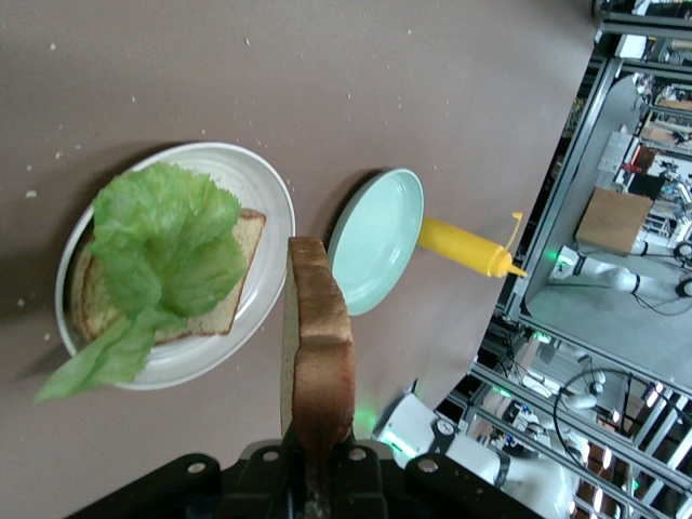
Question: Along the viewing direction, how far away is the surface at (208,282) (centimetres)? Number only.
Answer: 31.2

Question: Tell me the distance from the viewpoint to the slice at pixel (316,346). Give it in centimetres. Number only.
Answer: 11.8

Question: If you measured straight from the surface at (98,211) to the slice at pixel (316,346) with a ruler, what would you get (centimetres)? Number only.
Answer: 19.2

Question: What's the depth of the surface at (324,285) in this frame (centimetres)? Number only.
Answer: 14.4

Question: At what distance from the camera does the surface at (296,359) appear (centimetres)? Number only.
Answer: 11.6

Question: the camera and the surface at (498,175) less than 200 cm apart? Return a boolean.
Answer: True

